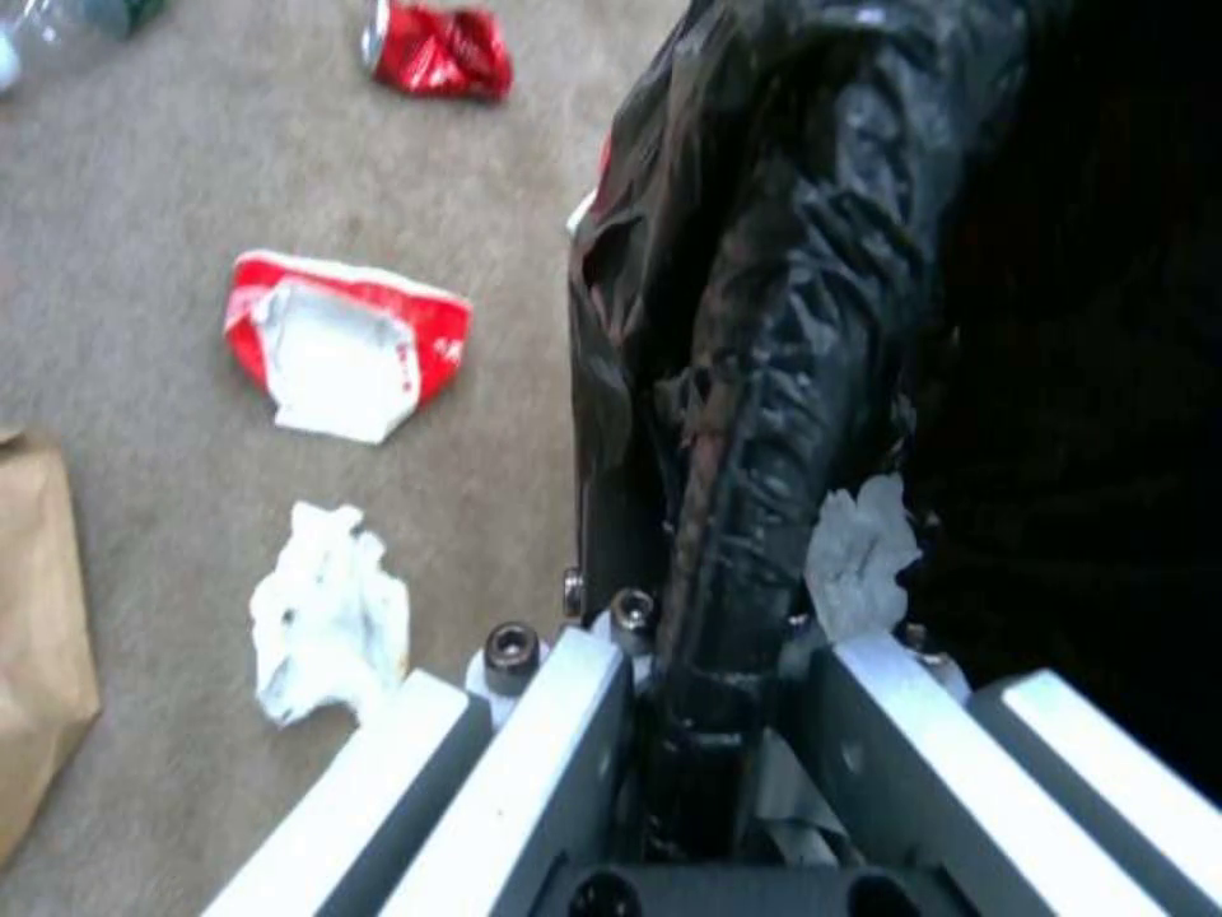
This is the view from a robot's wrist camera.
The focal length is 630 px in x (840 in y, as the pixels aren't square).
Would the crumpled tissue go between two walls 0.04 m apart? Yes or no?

No.

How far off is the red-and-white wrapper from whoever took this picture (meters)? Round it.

0.41 m, roughly.

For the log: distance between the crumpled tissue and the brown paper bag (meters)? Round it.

Around 0.13 m, point to point.

